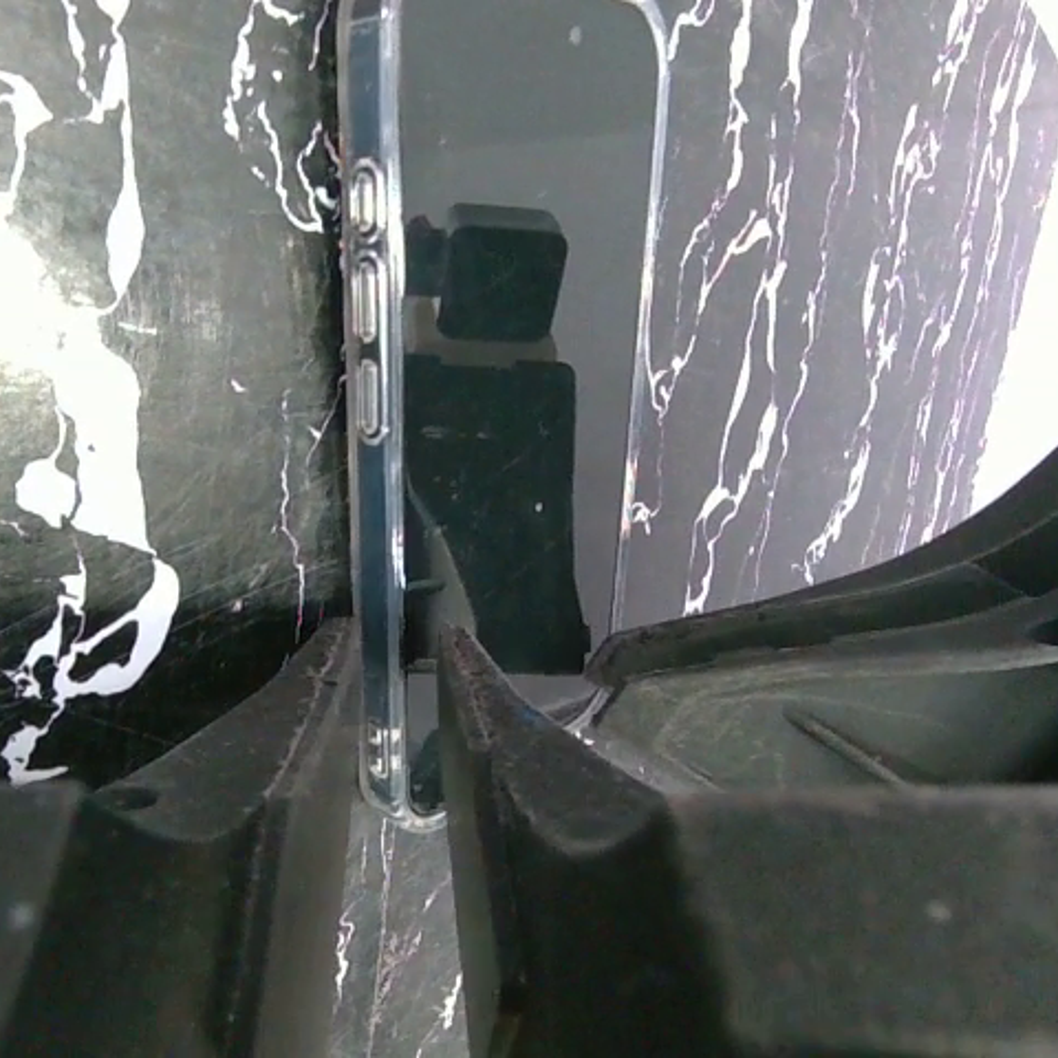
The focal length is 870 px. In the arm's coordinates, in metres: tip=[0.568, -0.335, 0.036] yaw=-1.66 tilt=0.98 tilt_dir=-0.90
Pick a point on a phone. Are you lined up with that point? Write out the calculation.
Phone: at (501, 122)
Spot straight below the gripper: (394, 641)
Error right in the image ≈ 0.017 m
Error up in the image ≈ 0.084 m
Image right, in the arm's axes = (cos(yaw), sin(yaw)) = (cos(-1.66), sin(-1.66)) = (-0.089, -0.996)
Image up, in the arm's axes = (-sin(yaw), cos(yaw)) = (0.996, -0.089)
Move = error right * image right + error up * image up = 0.017 * (-0.089, -0.996) + 0.084 * (0.996, -0.089) = (0.082, -0.024) m
New position = tip + move = (0.568, -0.335) + (0.082, -0.024) = (0.650, -0.359) m
Distance to move = sqrt(0.082^2 + (-0.024)^2) = 0.085 m
Lined up (within 0.02 m)? 0.085 >= 0.02, so no
